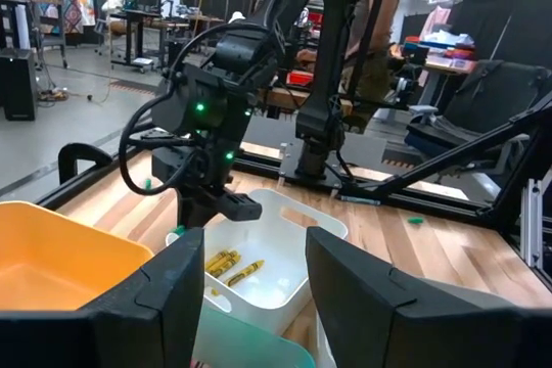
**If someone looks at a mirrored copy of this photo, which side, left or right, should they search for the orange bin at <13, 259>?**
Right

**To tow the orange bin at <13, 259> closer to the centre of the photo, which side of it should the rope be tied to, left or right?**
Right

